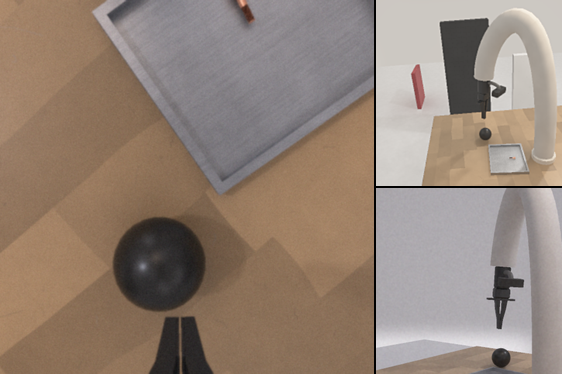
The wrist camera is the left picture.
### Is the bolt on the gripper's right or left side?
right

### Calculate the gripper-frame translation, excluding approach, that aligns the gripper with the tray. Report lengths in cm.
5.0 centimetres to the right; 12.3 centimetres up

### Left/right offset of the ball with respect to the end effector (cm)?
1.1 centimetres to the left

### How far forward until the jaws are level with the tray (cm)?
11.2 centimetres

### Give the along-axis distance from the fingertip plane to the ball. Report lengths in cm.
5.9 centimetres

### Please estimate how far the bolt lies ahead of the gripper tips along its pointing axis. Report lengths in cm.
10.5 centimetres

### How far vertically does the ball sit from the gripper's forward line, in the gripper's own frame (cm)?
0.9 centimetres up

